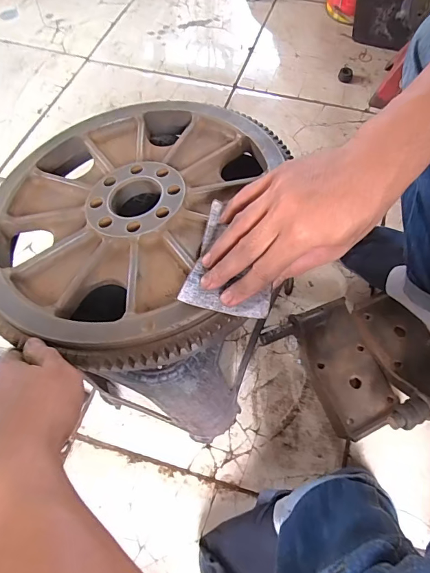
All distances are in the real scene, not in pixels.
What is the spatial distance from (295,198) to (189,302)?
115 millimetres

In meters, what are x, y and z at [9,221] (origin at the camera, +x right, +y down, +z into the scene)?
(-0.196, -0.066, 0.403)

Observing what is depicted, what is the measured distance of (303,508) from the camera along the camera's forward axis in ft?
1.28

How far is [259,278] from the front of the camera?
0.925 feet

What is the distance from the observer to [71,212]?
1.310ft

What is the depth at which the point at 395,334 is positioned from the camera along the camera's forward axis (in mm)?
620

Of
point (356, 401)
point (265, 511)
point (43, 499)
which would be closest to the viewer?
point (43, 499)

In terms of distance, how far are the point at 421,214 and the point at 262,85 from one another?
613 mm

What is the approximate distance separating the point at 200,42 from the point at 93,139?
28.29 inches

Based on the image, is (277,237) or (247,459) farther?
(247,459)

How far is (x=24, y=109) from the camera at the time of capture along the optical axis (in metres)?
0.94

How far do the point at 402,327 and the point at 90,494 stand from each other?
0.54 metres

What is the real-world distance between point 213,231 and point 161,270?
0.06m

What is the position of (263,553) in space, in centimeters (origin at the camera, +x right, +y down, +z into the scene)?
(6.4, 32.7, 50.2)

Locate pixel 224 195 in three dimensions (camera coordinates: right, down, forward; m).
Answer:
(0.012, -0.091, 0.377)

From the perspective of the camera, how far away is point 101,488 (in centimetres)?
61.1

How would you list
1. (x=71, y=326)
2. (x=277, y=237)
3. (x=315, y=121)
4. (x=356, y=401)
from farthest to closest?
(x=315, y=121)
(x=356, y=401)
(x=71, y=326)
(x=277, y=237)

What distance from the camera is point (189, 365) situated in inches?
14.20

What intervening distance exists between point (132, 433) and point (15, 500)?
0.46 meters

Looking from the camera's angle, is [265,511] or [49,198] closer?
[49,198]

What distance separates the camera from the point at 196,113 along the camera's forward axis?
430mm

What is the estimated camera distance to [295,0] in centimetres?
103.6

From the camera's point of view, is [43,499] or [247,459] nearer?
[43,499]
